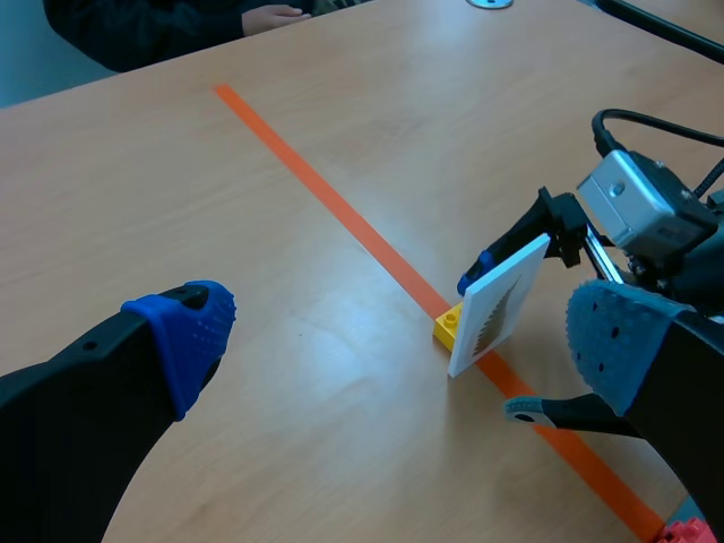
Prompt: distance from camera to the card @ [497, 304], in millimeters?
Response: 266

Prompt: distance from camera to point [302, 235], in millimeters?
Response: 392

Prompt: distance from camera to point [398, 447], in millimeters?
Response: 291

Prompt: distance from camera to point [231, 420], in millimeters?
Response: 300

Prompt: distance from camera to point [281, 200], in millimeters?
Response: 416

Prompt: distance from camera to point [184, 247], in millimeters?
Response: 384

